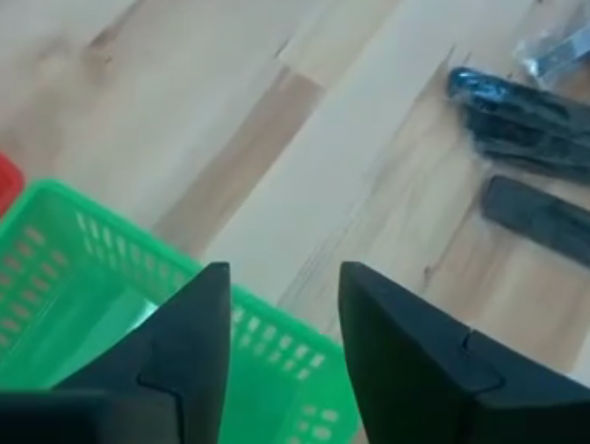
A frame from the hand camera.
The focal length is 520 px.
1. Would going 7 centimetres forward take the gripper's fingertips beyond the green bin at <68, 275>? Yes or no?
No
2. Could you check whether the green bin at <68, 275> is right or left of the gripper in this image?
Left
